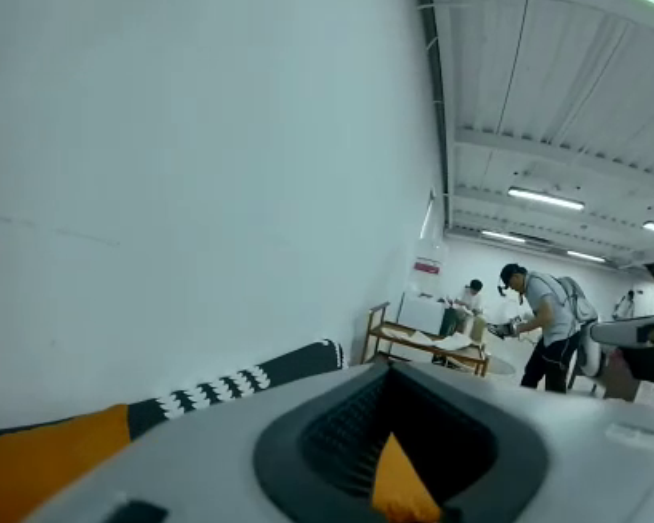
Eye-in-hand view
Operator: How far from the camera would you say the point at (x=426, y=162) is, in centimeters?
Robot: Roughly 212.3 cm.
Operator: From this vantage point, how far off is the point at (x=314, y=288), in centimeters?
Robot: The depth is 88.7 cm.
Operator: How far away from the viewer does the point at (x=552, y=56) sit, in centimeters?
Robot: Estimated at 91.3 cm.
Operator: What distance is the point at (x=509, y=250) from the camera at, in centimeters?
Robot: The depth is 399.6 cm.
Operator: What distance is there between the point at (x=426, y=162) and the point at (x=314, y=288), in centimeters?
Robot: Best guess: 193.0 cm.
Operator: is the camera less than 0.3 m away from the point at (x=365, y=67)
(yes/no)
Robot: No.
